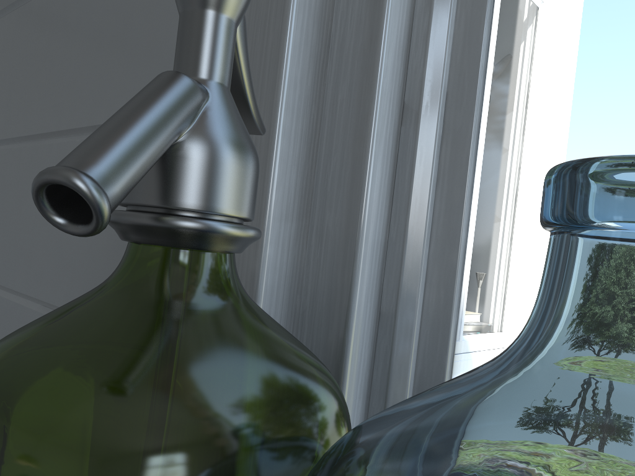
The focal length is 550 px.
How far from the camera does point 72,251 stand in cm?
44

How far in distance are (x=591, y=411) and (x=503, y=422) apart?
1.03 m

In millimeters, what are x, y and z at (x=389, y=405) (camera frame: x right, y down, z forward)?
(37, 80, 280)

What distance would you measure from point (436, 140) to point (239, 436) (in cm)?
387

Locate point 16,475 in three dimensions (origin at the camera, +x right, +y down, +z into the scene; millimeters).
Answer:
(-1625, 1230, 2968)

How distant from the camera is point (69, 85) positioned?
47 centimetres

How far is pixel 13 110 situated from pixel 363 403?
0.48 m

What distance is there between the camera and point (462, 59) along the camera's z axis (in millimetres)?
284

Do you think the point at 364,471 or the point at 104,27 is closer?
the point at 104,27

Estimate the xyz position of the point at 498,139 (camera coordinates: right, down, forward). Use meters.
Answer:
(0.09, -0.05, 0.28)

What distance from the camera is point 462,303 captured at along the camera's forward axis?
11.1 inches

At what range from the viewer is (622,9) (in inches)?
9.5

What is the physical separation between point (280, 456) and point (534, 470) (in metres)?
4.50

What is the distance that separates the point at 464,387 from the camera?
7.18ft

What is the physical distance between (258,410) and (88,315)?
155cm

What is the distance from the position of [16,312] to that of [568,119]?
487 millimetres

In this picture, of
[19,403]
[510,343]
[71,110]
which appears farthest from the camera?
[19,403]

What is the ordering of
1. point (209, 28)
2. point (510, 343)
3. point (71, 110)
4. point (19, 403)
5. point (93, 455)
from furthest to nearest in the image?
point (93, 455), point (19, 403), point (71, 110), point (510, 343), point (209, 28)

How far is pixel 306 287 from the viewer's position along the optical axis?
29cm

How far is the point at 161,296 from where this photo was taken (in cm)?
354

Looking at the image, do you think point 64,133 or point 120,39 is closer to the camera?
point 120,39

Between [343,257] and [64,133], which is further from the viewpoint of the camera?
[64,133]

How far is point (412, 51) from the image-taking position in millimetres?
286
